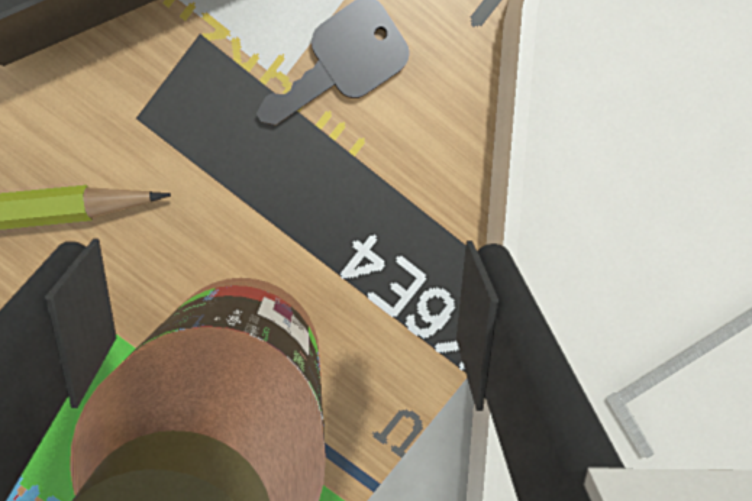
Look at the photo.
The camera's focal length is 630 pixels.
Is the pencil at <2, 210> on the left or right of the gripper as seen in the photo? Left
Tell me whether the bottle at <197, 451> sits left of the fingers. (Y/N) Y
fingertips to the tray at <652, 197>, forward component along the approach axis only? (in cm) Around 7.7 centimetres
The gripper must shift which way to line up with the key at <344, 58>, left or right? Right
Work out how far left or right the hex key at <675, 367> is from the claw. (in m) Right: 0.113 metres
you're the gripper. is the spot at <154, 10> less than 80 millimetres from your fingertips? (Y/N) N
